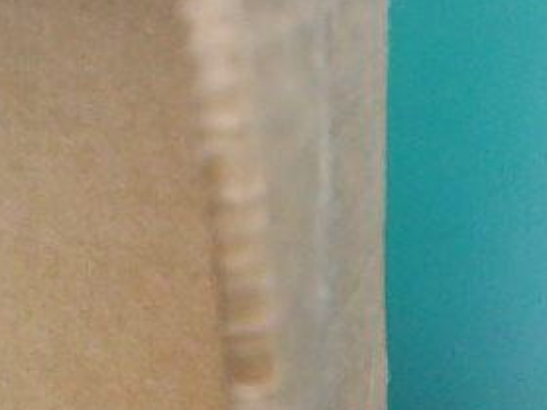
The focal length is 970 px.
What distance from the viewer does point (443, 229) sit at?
0.424 meters

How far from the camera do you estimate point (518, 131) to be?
429 mm

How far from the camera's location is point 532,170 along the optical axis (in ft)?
1.372

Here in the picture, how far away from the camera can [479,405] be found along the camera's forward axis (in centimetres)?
38.4

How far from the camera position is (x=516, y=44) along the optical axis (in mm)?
449
